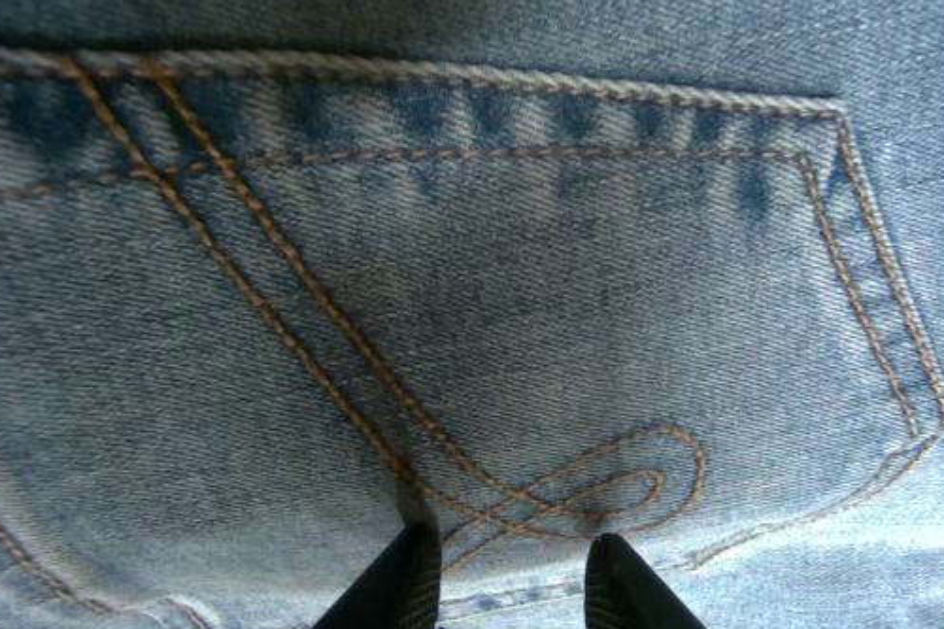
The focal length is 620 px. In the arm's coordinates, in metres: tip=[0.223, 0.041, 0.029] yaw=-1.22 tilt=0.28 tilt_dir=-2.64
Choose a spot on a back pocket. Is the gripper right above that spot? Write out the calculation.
Back pocket: pixel (478, 320)
Going straight down, the gripper lands at: (509, 515)
Offset right in the image ~ -0.004 m
Offset up in the image ~ 0.038 m
Image right, in the arm's axes = (cos(yaw), sin(yaw)) = (cos(-1.22), sin(-1.22)) = (0.344, -0.939)
Image up, in the arm's axes = (-sin(yaw), cos(yaw)) = (0.939, 0.344)
Move = offset right * image right + offset up * image up = -0.004 * (0.344, -0.939) + 0.038 * (0.939, 0.344) = (0.034, 0.017) m
Target = tip + move = (0.223, 0.041) + (0.034, 0.017) = (0.257, 0.058) m
Length of the move = sqrt(0.034**2 + 0.017**2) = 0.038 m
Lined up (within 0.02 m)? 0.038 >= 0.02, so no
